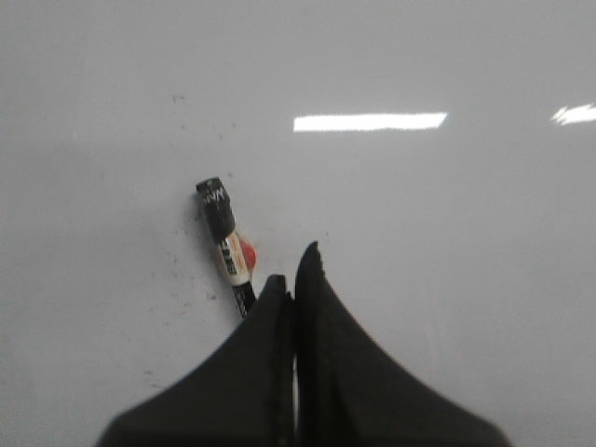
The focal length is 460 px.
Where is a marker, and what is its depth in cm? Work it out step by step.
Location: (214, 196)
Edges: (217, 251), (244, 241)
Size in pixels = √((244 - 217)² + (251 - 241)²) = 29 px
Actual size ≈ 2.1 cm
Distance = focal length × actual size / size in pixels = 460 × 2.1 / 29 = 33.3 cm
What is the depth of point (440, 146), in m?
0.359
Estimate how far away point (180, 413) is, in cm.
5.9
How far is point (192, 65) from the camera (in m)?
0.336
